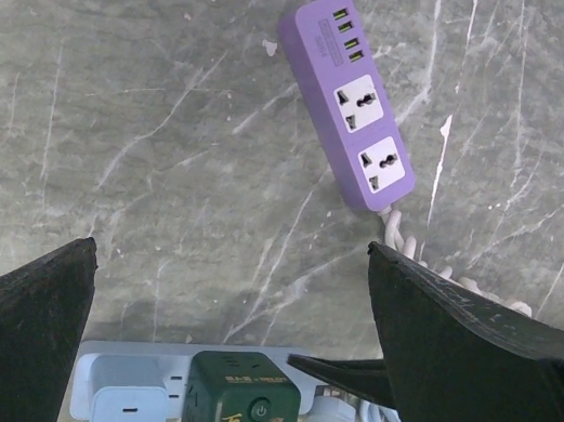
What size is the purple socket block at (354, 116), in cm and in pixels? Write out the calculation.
Physical size ≈ 15.7 cm
Opposite edges: (309, 4), (390, 203)
Size in pixels = √((390 - 309)² + (203 - 4)²) = 215 px
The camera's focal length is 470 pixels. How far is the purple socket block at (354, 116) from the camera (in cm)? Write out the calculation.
Depth = focal length · physical size / size in pixels = 470 · 15.7 / 215 = 34.3 cm
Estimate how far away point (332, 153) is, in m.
0.36
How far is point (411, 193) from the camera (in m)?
0.40
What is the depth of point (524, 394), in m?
0.06
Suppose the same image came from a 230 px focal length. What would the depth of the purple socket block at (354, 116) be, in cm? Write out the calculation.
Depth = focal length · physical size / size in pixels = 230 · 15.7 / 215 = 16.8 cm
